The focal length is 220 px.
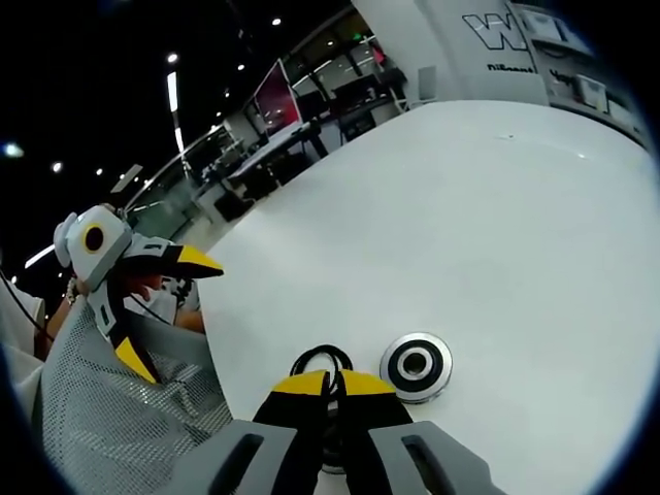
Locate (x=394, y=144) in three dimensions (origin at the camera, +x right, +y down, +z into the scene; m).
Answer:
(0.143, -0.277, 0.441)

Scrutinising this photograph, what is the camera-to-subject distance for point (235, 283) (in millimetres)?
297

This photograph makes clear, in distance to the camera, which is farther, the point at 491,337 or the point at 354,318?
the point at 354,318

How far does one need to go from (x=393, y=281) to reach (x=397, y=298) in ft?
0.063

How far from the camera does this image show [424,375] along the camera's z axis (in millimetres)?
97

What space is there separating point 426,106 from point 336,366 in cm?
106.9

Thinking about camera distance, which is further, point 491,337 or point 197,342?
point 197,342

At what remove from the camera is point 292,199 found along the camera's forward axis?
1.443ft

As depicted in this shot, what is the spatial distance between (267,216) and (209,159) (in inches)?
129.49

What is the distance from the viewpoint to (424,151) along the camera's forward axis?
13.71 inches

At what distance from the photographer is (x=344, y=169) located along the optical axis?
17.37 inches

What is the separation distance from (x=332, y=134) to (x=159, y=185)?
4294 mm

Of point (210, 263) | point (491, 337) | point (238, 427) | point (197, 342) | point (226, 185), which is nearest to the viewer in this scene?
point (238, 427)

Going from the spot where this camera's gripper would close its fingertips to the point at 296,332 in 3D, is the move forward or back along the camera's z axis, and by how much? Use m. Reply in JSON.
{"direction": "forward", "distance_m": 0.059}

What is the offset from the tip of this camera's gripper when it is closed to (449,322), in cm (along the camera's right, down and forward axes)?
(7.5, -2.2, 0.4)

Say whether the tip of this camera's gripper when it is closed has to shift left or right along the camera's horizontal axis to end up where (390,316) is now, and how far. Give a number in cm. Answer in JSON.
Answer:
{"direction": "right", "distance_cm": 3.9}

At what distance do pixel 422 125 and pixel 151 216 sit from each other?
534.7 centimetres

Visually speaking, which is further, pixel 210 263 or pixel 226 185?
pixel 226 185

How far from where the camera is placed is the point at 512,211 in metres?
0.162

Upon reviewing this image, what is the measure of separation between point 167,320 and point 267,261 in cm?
39.6

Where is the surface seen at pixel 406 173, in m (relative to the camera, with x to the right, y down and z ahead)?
(0.115, -0.140, 0.306)

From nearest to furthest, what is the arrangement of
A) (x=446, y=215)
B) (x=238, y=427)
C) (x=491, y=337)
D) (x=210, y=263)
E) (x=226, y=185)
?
(x=238, y=427)
(x=491, y=337)
(x=210, y=263)
(x=446, y=215)
(x=226, y=185)

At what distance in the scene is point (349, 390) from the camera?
0.078 m

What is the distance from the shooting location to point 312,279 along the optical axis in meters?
0.225

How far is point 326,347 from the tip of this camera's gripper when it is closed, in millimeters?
34

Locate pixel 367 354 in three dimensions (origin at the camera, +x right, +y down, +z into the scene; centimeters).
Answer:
(2.4, 6.3, 14.2)

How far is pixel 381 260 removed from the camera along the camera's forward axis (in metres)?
0.202
